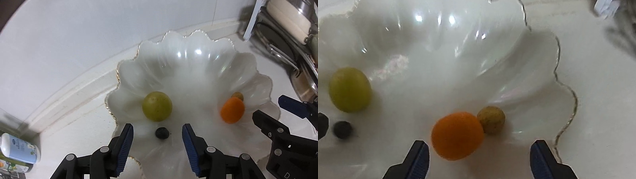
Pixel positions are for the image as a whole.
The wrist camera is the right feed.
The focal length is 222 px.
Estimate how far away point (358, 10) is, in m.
0.228
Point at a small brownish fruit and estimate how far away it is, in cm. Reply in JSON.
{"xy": [491, 120], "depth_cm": 19.9}
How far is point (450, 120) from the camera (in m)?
0.176
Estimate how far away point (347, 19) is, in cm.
22.3
